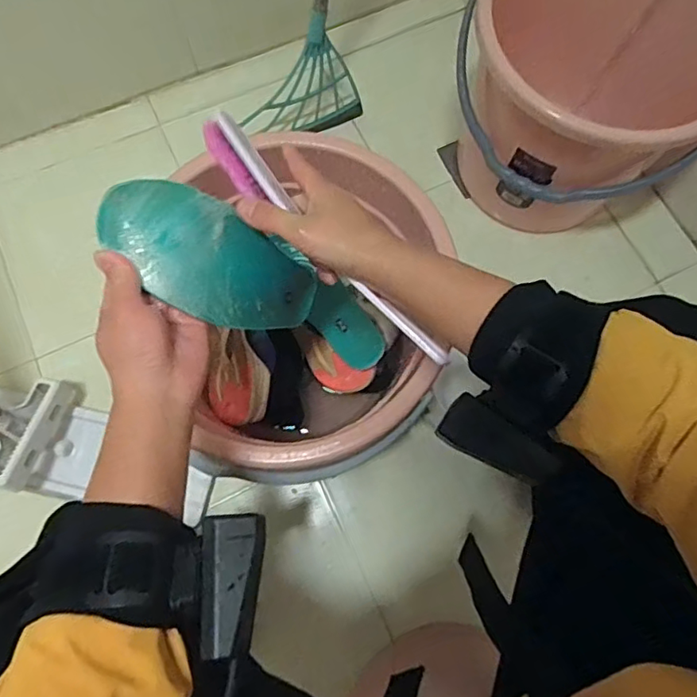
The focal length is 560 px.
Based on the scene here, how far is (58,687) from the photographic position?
0.26 meters

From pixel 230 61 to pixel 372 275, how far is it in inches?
28.15

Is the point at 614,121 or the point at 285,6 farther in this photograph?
the point at 285,6

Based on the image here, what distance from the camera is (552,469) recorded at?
12.90 inches

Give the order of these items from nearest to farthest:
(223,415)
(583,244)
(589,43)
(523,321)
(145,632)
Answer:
(145,632), (523,321), (223,415), (589,43), (583,244)

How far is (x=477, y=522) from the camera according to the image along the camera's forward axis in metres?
0.73

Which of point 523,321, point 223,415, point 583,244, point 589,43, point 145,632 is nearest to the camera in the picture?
point 145,632

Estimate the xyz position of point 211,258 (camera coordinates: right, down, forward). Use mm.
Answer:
(-95, -63, 385)

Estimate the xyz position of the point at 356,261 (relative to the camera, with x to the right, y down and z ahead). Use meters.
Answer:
(0.005, -0.058, 0.363)

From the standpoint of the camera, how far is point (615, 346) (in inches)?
11.80

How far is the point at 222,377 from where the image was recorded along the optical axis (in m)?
0.66

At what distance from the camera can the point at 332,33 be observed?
2.850 feet

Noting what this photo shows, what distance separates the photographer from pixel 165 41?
816 mm

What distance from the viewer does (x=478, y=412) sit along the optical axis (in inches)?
13.39

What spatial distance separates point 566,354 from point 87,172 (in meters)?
0.80

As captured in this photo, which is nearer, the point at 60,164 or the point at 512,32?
the point at 512,32

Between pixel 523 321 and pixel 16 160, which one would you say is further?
pixel 16 160

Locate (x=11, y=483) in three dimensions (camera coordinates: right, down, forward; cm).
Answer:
(-40.4, 15.9, 68.6)

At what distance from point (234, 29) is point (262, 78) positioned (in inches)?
3.26

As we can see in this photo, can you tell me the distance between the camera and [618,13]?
2.141 ft

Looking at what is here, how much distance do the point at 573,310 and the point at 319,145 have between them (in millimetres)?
334

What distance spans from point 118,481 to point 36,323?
1.970 ft

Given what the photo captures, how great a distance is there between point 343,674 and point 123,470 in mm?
524
